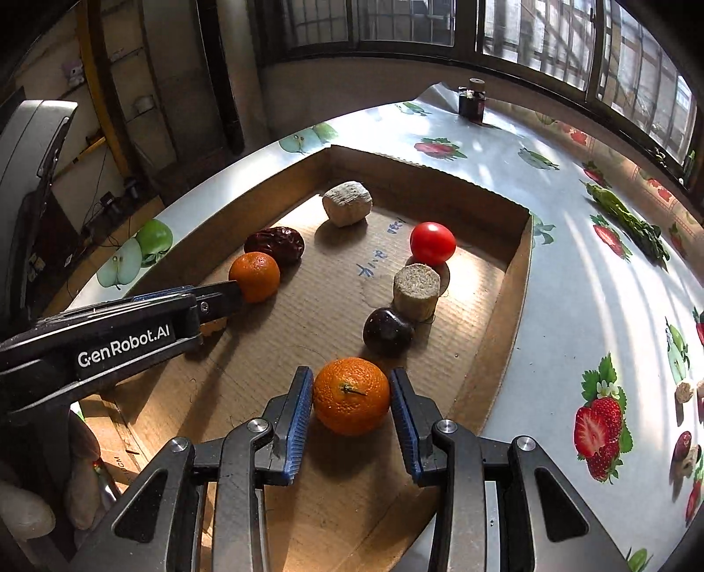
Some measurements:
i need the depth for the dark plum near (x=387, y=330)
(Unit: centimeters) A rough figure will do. It's 13 cm away.
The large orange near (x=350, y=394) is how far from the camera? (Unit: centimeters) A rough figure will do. The large orange near (x=350, y=394) sits about 11 cm away.
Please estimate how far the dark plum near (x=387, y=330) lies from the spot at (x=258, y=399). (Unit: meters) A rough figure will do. roughly 0.08 m
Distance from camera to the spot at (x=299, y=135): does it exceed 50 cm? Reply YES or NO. NO
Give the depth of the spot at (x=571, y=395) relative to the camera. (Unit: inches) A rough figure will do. 5 in or so.
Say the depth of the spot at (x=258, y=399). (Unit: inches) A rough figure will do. Maybe 5 in.
